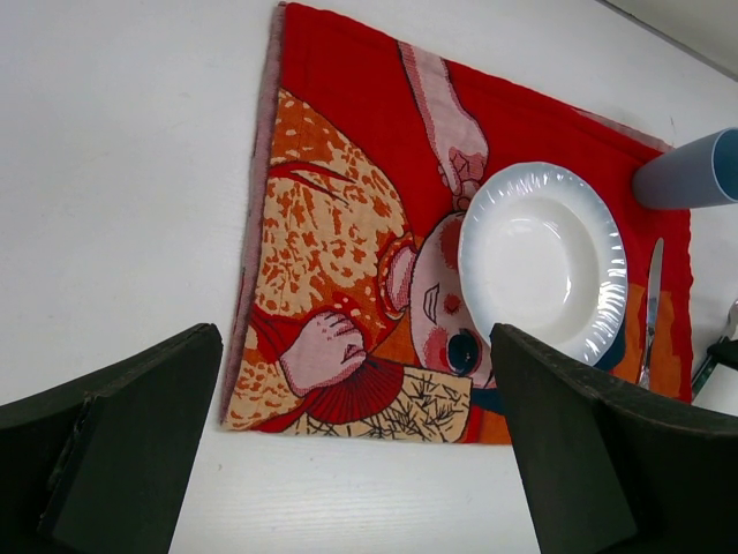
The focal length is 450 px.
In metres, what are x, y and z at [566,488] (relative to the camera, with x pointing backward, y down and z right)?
(-0.094, 0.043, 0.041)

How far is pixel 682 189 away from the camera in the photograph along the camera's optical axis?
482 millimetres

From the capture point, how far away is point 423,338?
1.333ft

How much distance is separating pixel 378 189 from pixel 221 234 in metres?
0.141

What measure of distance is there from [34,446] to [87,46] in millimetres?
368

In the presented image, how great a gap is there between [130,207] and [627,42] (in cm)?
62.6

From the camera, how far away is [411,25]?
17.65 inches

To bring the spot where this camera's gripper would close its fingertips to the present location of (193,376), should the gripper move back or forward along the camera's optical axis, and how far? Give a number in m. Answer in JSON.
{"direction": "back", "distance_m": 0.022}

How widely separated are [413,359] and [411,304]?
0.161 feet

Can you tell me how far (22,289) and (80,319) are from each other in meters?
0.040

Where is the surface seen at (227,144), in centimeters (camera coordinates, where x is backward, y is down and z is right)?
(-36.4, -11.2, -11.7)

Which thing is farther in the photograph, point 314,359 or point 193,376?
point 314,359

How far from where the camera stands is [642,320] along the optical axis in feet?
1.698

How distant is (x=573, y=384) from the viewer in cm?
9.1

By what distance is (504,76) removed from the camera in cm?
48.9

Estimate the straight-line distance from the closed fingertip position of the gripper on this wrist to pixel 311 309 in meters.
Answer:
0.222

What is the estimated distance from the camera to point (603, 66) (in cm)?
55.7

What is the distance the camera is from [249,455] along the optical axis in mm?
345

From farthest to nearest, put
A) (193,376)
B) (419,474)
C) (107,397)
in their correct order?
(419,474) → (193,376) → (107,397)

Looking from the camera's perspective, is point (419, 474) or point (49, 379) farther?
point (419, 474)

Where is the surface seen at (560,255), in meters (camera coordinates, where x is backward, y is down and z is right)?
(-0.472, -0.029, 0.198)

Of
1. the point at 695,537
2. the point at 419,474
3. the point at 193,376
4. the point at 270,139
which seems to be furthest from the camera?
the point at 419,474

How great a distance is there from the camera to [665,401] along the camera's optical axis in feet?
0.274

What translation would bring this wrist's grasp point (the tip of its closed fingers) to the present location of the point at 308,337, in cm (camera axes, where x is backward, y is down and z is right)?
(-21.5, 2.7, -4.5)

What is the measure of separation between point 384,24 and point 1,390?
17.07 inches

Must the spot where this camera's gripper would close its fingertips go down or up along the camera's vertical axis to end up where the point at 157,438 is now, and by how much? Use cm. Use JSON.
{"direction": "down", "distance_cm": 2.0}

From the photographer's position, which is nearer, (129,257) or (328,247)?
(129,257)
